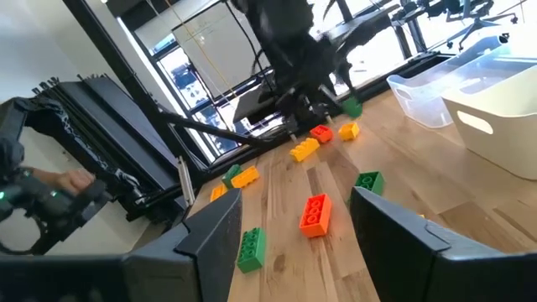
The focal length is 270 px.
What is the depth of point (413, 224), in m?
0.073
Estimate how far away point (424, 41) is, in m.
2.785
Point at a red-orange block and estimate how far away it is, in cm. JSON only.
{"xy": [321, 132], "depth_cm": 62.3}
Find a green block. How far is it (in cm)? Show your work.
Pixel: (250, 261)
Endpoints: (250, 271), (253, 229)
Size in the image = sqrt((253 - 250)**2 + (271 - 229)**2) = 42 px
Physical size ~ 6.2 cm
Depth = focal length * physical size / size in the image = 270 * 6.2 / 42 = 39.9 cm
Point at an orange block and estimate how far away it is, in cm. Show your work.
Pixel: (317, 209)
Endpoints: (303, 213), (329, 217)
Size in the image = sqrt((329 - 303)**2 + (217 - 213)**2) = 26 px
Physical size ~ 3.7 cm
Depth = focal length * physical size / size in the image = 270 * 3.7 / 26 = 38.4 cm
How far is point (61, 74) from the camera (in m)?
2.441
